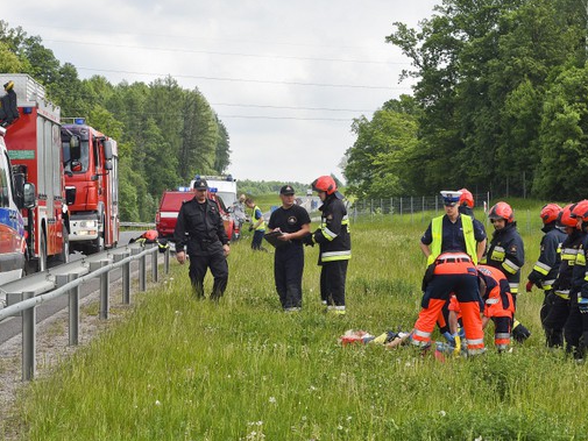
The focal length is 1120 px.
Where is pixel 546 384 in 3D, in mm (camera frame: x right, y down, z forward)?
(1898, 1235, 8438)

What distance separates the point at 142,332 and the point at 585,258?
4.25m

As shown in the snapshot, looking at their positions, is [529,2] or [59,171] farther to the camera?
[529,2]

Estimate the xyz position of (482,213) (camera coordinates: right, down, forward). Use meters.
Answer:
(10.97, -0.40, 65.55)

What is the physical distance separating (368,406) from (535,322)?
8.69 meters

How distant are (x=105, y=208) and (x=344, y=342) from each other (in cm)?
1726

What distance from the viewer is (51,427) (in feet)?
20.4

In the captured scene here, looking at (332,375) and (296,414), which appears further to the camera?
(332,375)

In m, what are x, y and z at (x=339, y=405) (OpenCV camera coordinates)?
(0.29, 1.18, 7.10)

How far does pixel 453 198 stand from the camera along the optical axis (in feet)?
36.1

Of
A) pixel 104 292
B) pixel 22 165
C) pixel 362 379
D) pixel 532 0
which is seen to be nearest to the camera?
pixel 362 379

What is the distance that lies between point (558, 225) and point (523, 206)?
60.5 meters

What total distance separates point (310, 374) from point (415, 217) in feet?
211

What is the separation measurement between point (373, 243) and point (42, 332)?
2536cm

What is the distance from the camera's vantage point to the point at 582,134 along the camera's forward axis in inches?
2840

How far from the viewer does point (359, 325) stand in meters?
12.7

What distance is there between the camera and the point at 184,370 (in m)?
8.31

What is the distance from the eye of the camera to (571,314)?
446 inches

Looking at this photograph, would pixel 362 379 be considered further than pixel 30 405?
Yes

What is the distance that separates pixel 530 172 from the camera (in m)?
79.3

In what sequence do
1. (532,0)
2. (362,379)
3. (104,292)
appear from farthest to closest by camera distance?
1. (532,0)
2. (104,292)
3. (362,379)

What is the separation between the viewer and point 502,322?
1118 centimetres

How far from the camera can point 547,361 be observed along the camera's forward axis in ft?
31.8
